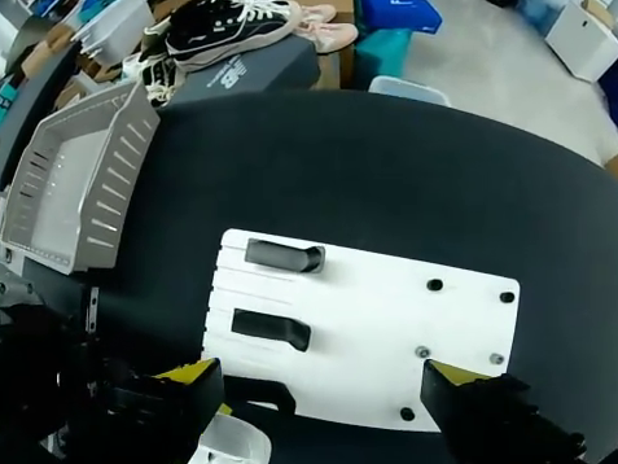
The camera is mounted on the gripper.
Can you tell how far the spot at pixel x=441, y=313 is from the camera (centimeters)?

Roughly 21.4 centimeters

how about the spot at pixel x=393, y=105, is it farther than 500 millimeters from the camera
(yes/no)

No

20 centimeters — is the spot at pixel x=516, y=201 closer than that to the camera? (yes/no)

No

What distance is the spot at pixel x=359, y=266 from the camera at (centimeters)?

Roughly 23.4 centimeters

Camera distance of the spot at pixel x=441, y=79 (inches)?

Roughly 45.9 inches

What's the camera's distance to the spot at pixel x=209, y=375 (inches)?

Roughly 3.4 inches

